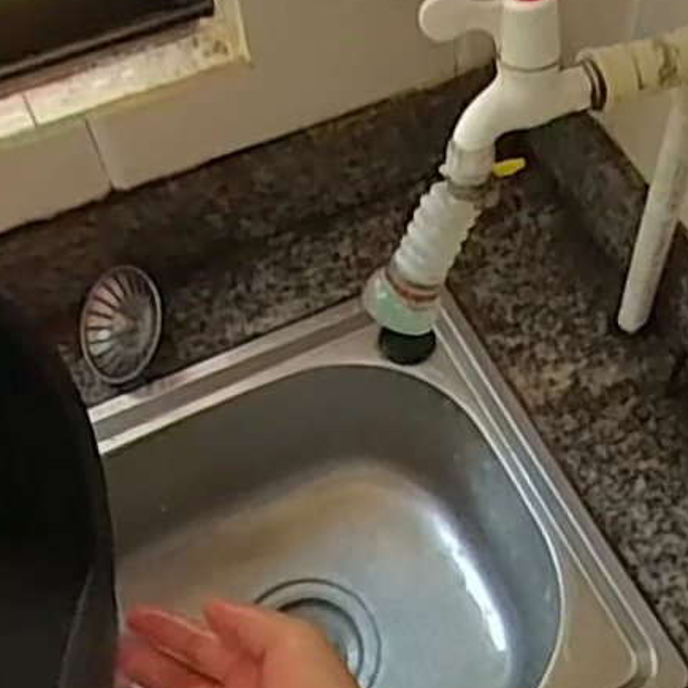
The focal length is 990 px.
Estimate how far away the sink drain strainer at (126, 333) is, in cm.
66.2
